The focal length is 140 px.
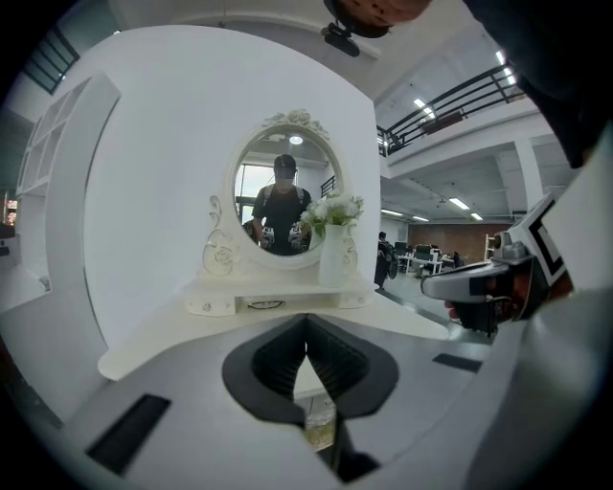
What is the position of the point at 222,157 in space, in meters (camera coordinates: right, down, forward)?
(-0.311, -0.335, 0.457)

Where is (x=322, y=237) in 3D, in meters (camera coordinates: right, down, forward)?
(0.076, -0.032, 0.616)

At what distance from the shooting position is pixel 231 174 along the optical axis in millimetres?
473

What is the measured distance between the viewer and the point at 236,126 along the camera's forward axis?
45.4 cm

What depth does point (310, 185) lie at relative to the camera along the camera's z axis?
0.590 metres

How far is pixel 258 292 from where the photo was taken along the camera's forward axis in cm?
44.1

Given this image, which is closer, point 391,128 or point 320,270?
point 320,270

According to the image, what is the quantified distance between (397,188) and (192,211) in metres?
3.817

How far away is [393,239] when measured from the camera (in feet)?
15.562

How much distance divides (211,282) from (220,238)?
16.4 centimetres

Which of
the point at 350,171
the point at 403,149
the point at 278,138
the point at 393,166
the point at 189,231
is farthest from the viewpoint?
the point at 393,166

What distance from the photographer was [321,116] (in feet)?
1.777

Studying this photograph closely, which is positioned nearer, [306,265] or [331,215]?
[331,215]

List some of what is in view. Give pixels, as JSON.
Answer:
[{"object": "stool", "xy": [321, 429]}, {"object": "oval mirror", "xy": [282, 206]}]

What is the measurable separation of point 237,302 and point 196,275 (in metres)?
0.200

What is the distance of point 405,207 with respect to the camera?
439.0 centimetres

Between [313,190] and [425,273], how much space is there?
5745 mm

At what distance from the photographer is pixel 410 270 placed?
479.8 centimetres
